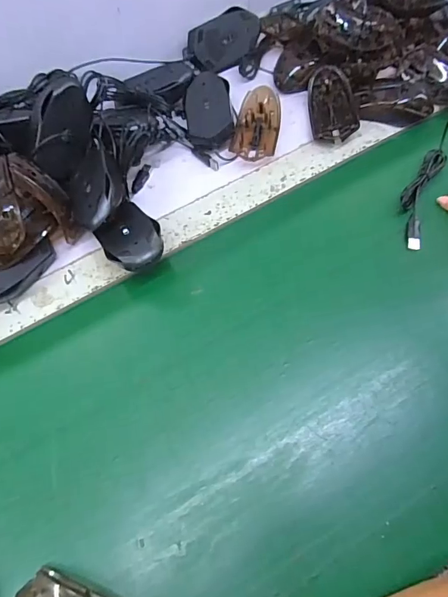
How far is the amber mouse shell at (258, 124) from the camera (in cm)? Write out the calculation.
Opposite edges: (269, 86), (248, 161)
Physical size ~ 10.5 cm
Size in the image = sqrt((269 - 248)**2 + (161 - 86)**2) = 78 px
Focal length ~ 410 px
Depth = focal length * physical size / size in the image = 410 * 10.5 / 78 = 55.2 cm
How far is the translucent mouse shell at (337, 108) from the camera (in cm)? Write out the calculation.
Opposite edges: (322, 65), (333, 143)
Physical size ~ 10.6 cm
Size in the image = sqrt((333 - 322)**2 + (143 - 65)**2) = 79 px
Depth = focal length * physical size / size in the image = 410 * 10.6 / 79 = 55.0 cm
